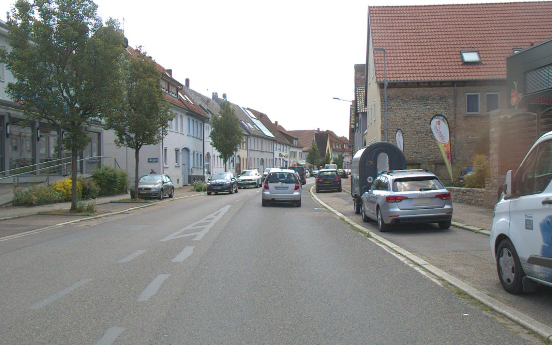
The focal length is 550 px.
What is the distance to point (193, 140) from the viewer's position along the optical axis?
53.8m

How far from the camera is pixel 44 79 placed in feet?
69.2

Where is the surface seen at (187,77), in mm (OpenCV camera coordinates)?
(-11868, -12097, 73805)

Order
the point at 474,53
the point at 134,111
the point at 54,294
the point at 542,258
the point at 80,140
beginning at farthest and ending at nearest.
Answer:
the point at 474,53, the point at 134,111, the point at 80,140, the point at 54,294, the point at 542,258

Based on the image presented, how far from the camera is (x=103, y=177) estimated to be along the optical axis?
31796 mm

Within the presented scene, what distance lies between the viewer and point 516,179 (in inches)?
265

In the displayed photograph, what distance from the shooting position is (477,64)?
3719 centimetres

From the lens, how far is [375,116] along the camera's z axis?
127 ft

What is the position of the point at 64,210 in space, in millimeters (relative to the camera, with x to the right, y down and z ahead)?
(-8556, 1480, 22268)

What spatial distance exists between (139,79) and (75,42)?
7168mm

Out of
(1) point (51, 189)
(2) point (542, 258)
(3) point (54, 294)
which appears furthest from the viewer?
(1) point (51, 189)

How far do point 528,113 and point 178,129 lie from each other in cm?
3584

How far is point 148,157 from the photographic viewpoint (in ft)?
139

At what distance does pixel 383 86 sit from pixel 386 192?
82.2 ft

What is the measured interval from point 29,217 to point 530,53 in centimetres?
2586

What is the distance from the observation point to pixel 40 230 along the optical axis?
635 inches

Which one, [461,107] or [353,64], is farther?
[353,64]

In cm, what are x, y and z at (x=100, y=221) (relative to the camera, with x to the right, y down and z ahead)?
(-577, 154, 1809)

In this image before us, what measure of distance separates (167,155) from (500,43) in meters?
26.3

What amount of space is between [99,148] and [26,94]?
17.9 metres

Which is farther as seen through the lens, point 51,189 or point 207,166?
point 207,166

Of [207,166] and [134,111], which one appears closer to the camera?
[134,111]

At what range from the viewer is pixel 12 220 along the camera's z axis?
1871cm
